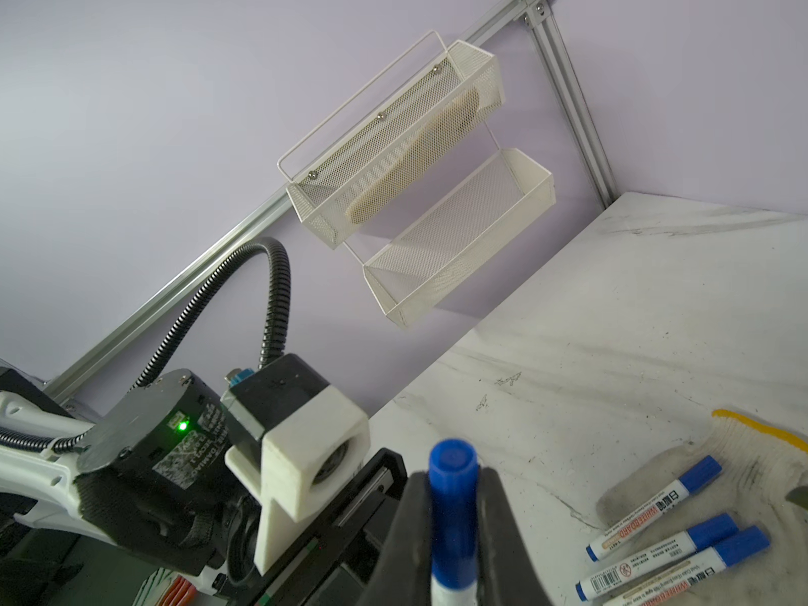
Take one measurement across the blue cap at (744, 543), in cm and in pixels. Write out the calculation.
Real size ≈ 3.5 cm
Edge pixels: (720, 556), (764, 534)
Apparent size = √((764 - 720)² + (556 - 534)²) = 49 px
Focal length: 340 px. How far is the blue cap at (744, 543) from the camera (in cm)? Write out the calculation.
Distance = focal length × real size / apparent size = 340 × 3.5 / 49 = 24.3 cm
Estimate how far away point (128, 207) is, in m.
0.505
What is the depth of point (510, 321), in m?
0.631
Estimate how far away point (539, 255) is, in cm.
73.3
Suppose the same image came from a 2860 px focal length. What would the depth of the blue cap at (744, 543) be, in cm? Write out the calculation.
Distance = focal length × real size / apparent size = 2860 × 3.5 / 49 = 204.3 cm
